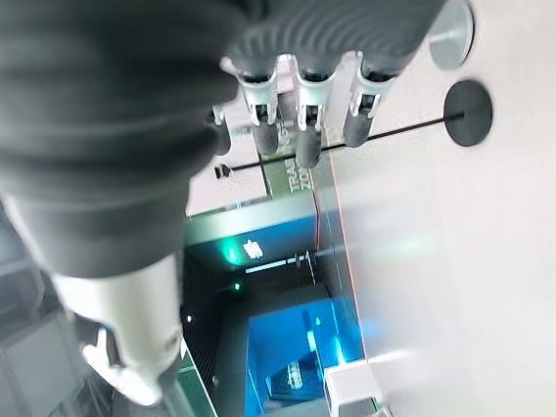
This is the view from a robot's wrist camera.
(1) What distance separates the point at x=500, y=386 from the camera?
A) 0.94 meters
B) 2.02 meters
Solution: A
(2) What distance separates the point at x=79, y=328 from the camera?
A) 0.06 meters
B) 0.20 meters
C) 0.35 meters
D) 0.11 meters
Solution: A
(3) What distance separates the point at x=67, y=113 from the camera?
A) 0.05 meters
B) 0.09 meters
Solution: A
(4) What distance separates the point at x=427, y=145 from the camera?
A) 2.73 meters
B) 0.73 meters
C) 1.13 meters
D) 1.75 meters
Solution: C
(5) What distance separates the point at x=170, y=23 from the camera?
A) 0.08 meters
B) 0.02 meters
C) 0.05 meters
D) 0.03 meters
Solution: C
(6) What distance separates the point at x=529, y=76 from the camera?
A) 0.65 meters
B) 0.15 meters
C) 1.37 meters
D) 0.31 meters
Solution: A
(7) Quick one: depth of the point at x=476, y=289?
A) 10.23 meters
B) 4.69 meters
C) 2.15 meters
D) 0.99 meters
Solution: D
